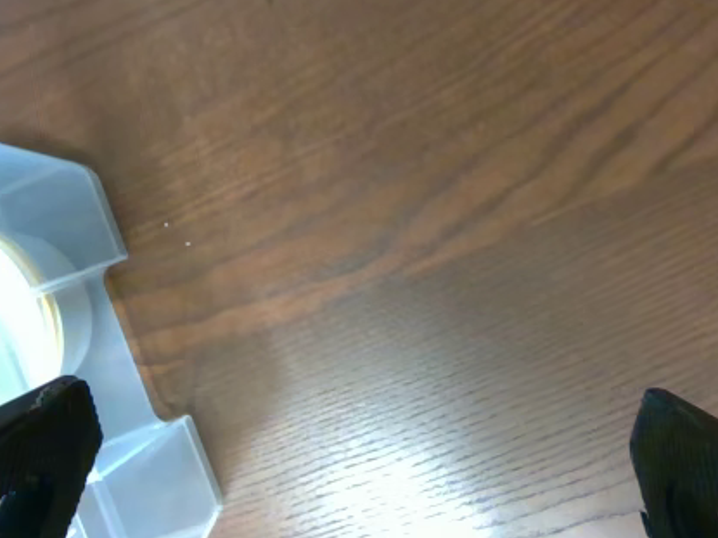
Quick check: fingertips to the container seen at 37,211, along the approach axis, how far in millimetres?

Around 218mm

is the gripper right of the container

Yes

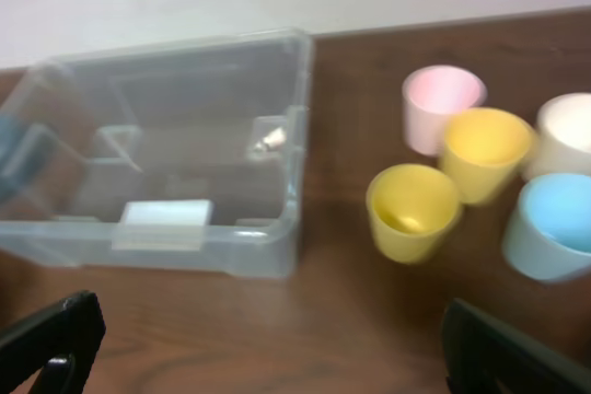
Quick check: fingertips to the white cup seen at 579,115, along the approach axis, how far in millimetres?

Around 277mm

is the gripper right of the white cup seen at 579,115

No

